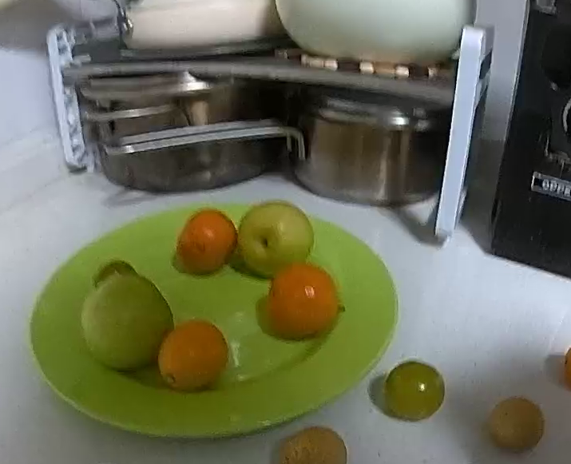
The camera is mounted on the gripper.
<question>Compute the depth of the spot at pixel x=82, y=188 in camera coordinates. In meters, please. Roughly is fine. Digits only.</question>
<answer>0.49</answer>
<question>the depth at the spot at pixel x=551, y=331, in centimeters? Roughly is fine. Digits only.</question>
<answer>29</answer>
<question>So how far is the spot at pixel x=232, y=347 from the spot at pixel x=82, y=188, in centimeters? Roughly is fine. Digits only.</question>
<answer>31</answer>
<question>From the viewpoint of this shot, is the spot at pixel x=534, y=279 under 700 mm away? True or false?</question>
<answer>true</answer>
